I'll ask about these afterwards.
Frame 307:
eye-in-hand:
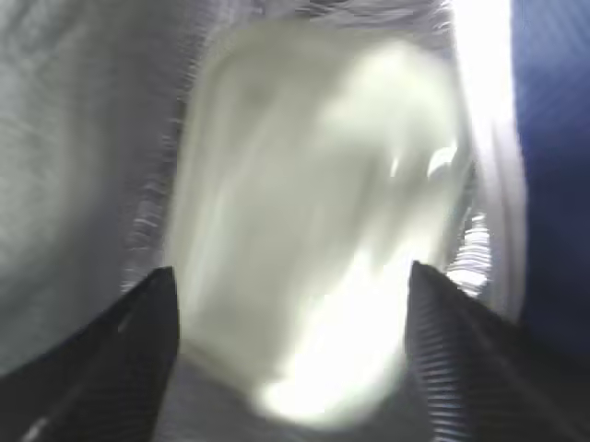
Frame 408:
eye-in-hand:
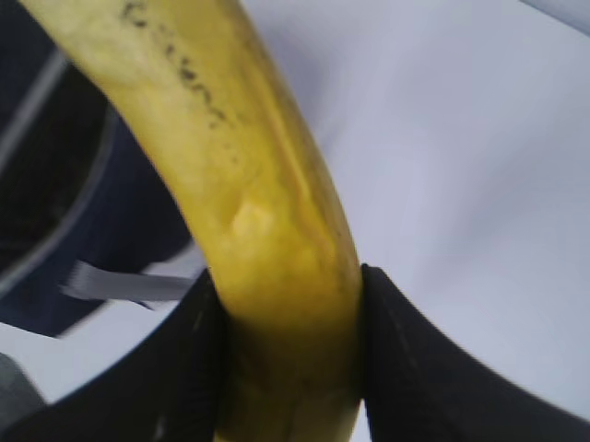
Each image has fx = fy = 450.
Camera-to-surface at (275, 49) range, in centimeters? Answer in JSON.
{"estimate_cm": 48.2}
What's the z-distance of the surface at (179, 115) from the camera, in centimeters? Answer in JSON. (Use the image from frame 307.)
{"estimate_cm": 26.6}
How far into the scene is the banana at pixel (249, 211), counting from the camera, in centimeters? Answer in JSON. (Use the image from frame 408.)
{"estimate_cm": 9.0}
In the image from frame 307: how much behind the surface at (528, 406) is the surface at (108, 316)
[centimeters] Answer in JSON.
{"estimate_cm": 2.7}
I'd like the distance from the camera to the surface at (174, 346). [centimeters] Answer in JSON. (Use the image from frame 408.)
{"estimate_cm": 8.1}
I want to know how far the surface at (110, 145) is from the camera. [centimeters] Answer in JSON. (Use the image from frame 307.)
{"estimate_cm": 29.2}
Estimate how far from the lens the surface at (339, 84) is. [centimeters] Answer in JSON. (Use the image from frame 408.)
{"estimate_cm": 44.9}
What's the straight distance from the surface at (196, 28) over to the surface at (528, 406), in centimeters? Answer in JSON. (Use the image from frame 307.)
{"estimate_cm": 24.5}
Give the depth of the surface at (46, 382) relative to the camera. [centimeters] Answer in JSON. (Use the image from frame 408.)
{"estimate_cm": 48.7}
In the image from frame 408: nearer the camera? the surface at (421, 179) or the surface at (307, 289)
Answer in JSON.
{"estimate": "surface at (307, 289)"}
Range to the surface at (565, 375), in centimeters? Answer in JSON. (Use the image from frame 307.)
{"estimate_cm": 7.2}
